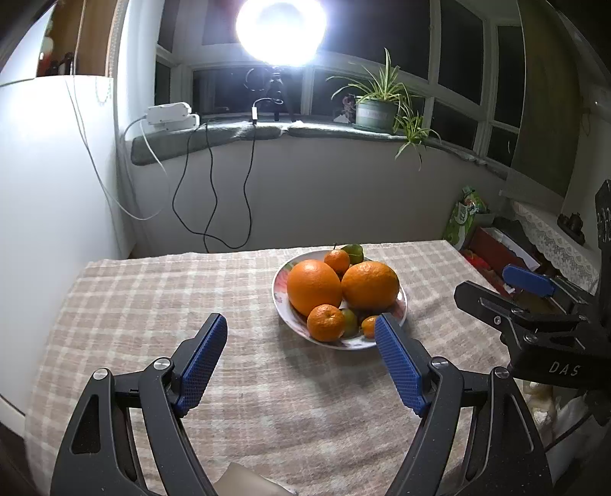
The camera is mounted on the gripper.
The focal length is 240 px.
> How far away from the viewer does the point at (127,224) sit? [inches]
around 22.0 in
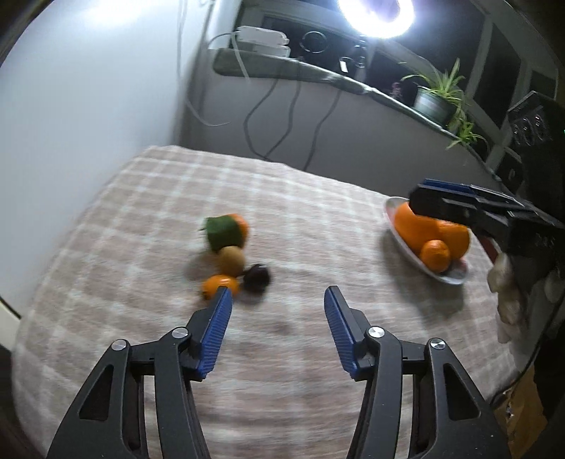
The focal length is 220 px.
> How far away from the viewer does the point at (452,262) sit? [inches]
around 9.9 in
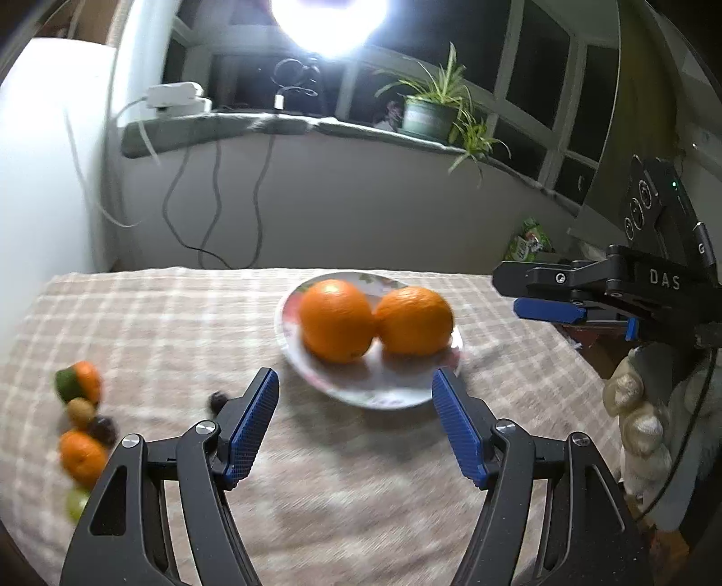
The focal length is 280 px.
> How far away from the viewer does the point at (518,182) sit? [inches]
around 27.7 in
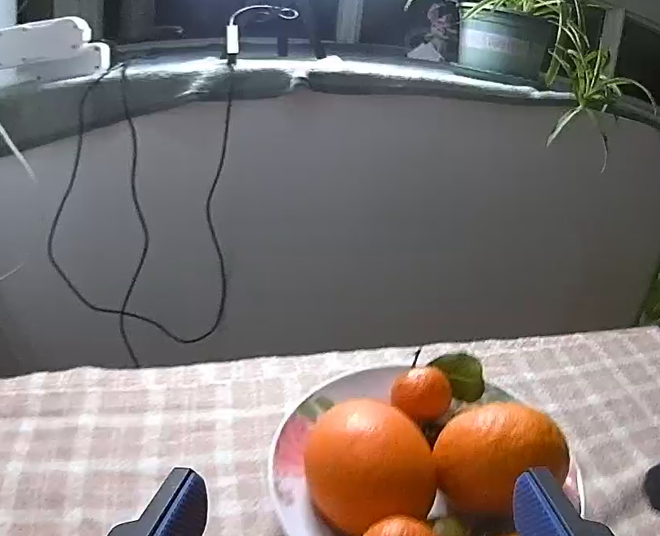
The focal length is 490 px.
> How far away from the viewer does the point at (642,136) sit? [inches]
around 26.3 in
